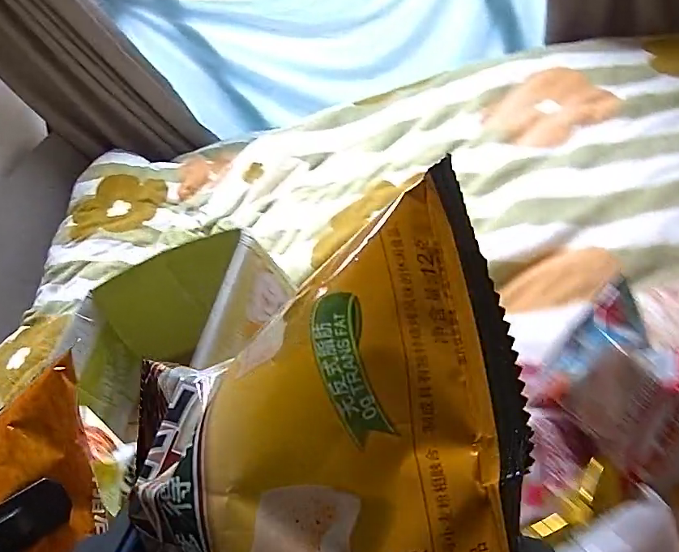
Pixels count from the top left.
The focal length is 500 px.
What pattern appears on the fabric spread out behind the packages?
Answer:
The fabric has large orange and olive-brown flowers over green and white stripes.
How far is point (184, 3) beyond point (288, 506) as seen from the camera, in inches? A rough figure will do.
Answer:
52 inches
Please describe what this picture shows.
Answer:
The picture shows a yellow snack bag with a black serrated edge in front of a green open box, with other colourful packages nearby and a floral, striped fabric and curtains behind them.
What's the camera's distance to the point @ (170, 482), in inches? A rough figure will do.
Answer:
3 inches
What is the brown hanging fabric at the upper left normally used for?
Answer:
Blocking light and providing privacy
